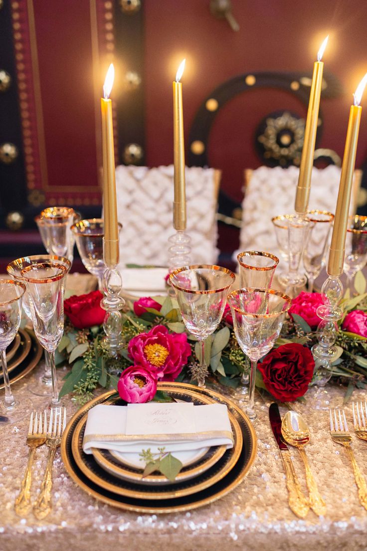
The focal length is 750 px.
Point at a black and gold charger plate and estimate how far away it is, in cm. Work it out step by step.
Location: (170, 501)
Edge pixels: (68, 470), (255, 452)
Size in the image = sqrt((255 - 68)**2 + (470 - 452)**2) = 188 px
Actual size ~ 27.0 cm
Depth = focal length * actual size / size in the image = 750 * 27.0 / 188 = 107.7 cm
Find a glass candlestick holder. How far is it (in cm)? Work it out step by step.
Location: (112, 303)
Edge pixels: (110, 240), (114, 356)
Size in the image = sqrt((114 - 110)**2 + (356 - 240)**2) = 116 px
Actual size ~ 20.4 cm
Depth = focal length * actual size / size in the image = 750 * 20.4 / 116 = 131.9 cm
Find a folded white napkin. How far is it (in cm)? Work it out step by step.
Location: (156, 427)
Edge pixels: (85, 430), (230, 426)
Size in the image = sqrt((230 - 85)**2 + (430 - 426)**2) = 145 px
Actual size ~ 22.2 cm
Depth = focal length * actual size / size in the image = 750 * 22.2 / 145 = 114.8 cm
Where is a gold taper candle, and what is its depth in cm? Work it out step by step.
Location: (109, 174)
Edge pixels: (109, 67), (110, 265)
Size in the image = sqrt((110 - 109)**2 + (265 - 67)**2) = 198 px
Actual size ~ 32.3 cm
Depth = focal length * actual size / size in the image = 750 * 32.3 / 198 = 122.3 cm
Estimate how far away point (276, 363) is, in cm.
126.3
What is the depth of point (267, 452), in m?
1.17
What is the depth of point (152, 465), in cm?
108.1
